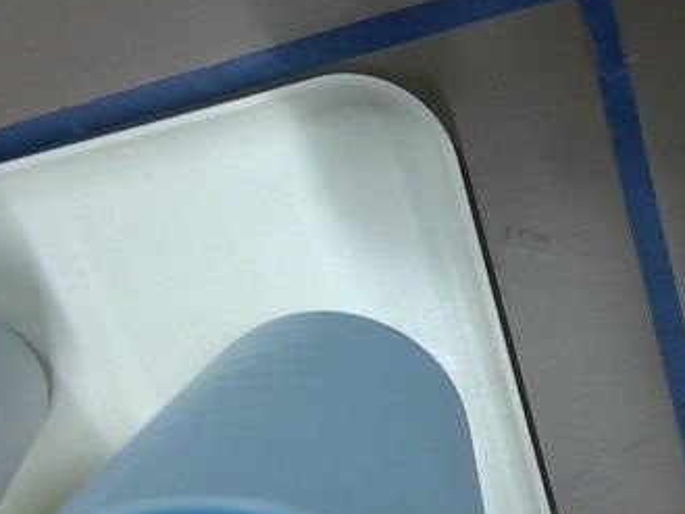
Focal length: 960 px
Which one is deeper in the image, the surface at (302,425) or the surface at (105,290)?
the surface at (105,290)
What's the 3D distance the surface at (107,26) to the surface at (669,292)?
~20.1 cm
The surface at (550,479) closer than 60 cm to the lens? (Y/N)
Y
What distance separates the surface at (107,26) from the camera?
~30.9 cm
If I'm looking through this camera, how far away is the surface at (38,344)?
~34.5 cm
Give me the depth of the surface at (561,250).
~31.5 cm
depth from camera for the surface at (669,292)
~31.5 cm
